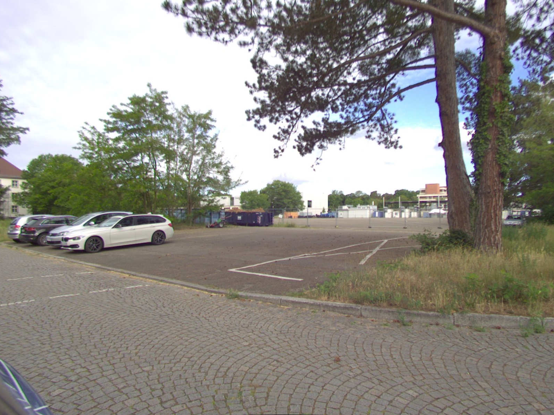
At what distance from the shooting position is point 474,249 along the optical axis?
963cm

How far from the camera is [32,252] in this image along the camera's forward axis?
621 inches

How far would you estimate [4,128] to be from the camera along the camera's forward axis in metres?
73.0

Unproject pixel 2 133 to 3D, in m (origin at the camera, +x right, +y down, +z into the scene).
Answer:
(-52.78, -13.92, 68.00)

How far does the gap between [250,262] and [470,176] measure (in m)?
6.79

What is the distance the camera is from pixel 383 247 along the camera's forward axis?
13248 mm

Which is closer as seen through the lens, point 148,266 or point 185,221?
point 148,266

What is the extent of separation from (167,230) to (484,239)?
13.0 m

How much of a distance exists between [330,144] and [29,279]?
33.7 feet

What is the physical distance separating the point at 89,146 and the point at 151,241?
39.2 ft

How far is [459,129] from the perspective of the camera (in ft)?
34.5

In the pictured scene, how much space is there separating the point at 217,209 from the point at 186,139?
608 cm

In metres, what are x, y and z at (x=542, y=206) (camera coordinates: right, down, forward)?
(28.15, -0.12, 35.92)

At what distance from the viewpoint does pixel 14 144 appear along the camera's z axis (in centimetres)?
6547

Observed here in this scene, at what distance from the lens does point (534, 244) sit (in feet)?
35.3

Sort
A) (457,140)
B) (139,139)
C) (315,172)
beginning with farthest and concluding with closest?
1. (139,139)
2. (315,172)
3. (457,140)

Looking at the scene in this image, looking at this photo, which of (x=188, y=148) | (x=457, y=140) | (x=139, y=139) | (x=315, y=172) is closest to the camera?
(x=457, y=140)

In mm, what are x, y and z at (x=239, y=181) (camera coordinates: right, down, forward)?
(-3141, -2089, 28942)

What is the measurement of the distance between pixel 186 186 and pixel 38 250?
1214cm

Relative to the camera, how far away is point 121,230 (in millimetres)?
14772

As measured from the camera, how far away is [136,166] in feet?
78.2

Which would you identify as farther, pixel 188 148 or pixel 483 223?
pixel 188 148

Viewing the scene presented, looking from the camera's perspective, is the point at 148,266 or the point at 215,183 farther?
the point at 215,183
